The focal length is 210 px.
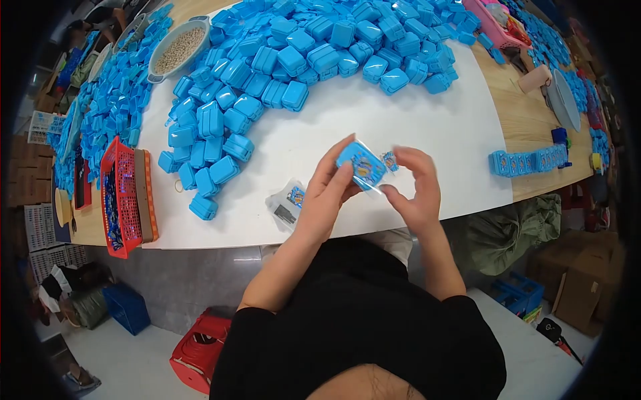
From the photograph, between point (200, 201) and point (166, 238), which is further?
point (166, 238)

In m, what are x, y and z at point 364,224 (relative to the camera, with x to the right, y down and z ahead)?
(0.090, 0.052, 0.401)

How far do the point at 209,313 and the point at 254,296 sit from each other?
4.090 ft

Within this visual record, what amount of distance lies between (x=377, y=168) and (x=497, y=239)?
0.78 meters

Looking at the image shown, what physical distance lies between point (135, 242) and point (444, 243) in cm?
66.6

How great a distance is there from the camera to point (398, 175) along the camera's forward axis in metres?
0.40

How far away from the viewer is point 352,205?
39.9 cm

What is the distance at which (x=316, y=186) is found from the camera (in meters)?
0.27

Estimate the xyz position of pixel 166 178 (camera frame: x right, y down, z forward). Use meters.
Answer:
(-0.417, -0.057, 0.440)

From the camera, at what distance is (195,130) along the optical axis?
0.37m

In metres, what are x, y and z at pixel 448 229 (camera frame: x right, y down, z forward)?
(0.570, 0.134, 0.773)

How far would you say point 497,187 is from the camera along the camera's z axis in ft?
1.25

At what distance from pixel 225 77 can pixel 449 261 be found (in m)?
0.55

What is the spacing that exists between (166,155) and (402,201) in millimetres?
512

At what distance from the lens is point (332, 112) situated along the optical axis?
0.41 metres

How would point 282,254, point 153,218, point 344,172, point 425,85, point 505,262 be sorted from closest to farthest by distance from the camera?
point 344,172 < point 282,254 < point 425,85 < point 153,218 < point 505,262

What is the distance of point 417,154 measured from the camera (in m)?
0.23

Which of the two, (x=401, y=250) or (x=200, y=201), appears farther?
(x=401, y=250)

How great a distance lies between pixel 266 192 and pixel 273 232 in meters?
0.09

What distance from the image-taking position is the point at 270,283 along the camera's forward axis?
11.76 inches

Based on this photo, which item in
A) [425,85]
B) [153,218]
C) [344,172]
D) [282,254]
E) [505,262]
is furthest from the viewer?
[505,262]

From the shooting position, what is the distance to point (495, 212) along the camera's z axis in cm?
60.3
